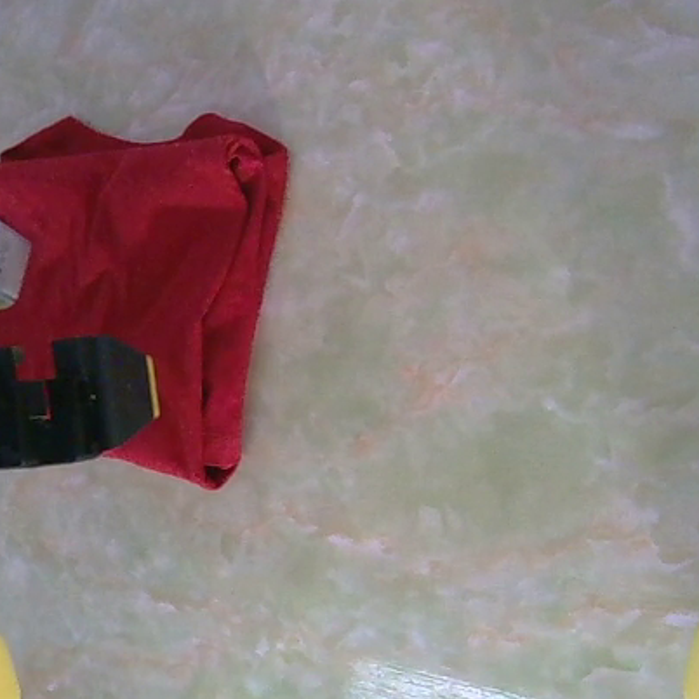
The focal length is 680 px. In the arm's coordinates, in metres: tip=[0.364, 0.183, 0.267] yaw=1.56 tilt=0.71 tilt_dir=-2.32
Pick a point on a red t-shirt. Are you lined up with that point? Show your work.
Red t-shirt: pixel (167, 263)
Going straight down, the gripper lands at: (648, 477)
Gap right in the picture ≈ -0.264 m
Gap up in the picture ≈ 0.126 m
Picture right, in the arm's axes = (cos(yaw), sin(yaw)) = (cos(1.56), sin(1.56)) = (0.011, 1.000)
Picture up, in the arm's axes = (-sin(yaw), cos(yaw)) = (-1.000, 0.011)
Move = gap right · picture right + gap up · picture up = -0.264 · (0.011, 1.000) + 0.126 · (-1.000, 0.011) = (-0.129, -0.263) m
New position = tip + move = (0.364, 0.183) + (-0.129, -0.263) = (0.235, -0.080) m
Distance to move = √((-0.129)² + (-0.263)²) = 0.293 m
Lined up (within 0.02 m)? 0.293 ≥ 0.02, so no
